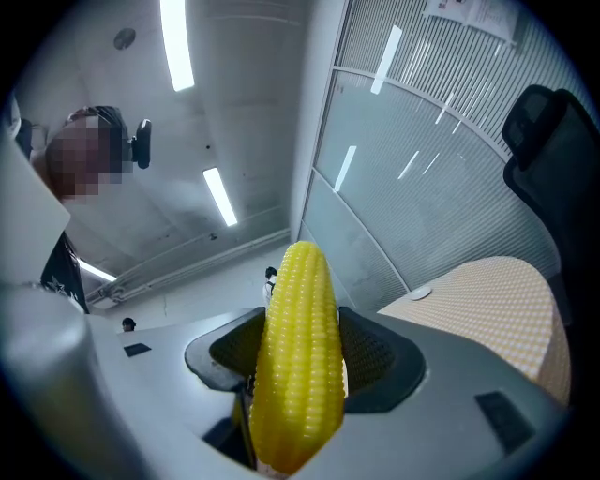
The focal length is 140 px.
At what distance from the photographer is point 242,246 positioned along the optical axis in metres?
3.034

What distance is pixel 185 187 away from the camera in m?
2.163

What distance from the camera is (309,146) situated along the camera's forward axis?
155.2 centimetres

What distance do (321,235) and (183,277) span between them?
3230 millimetres

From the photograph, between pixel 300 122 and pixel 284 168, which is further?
pixel 284 168

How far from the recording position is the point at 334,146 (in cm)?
124.6

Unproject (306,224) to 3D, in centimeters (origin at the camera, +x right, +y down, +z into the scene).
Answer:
(7.9, -25.2, 253.7)

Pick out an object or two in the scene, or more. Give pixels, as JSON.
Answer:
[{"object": "corn", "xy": [298, 357]}]

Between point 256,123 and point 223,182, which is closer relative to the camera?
point 256,123

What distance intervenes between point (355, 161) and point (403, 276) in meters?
1.072

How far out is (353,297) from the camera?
6.218ft

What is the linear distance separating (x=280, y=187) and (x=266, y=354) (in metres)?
3.128

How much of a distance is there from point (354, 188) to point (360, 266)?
87.2 cm

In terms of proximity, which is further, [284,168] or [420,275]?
[284,168]

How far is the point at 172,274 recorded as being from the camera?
2489 millimetres

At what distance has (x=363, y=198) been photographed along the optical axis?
118.9cm

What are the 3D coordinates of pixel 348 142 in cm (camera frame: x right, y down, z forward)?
(40.9, -84.8, 107.3)

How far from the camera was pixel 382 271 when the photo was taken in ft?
4.115
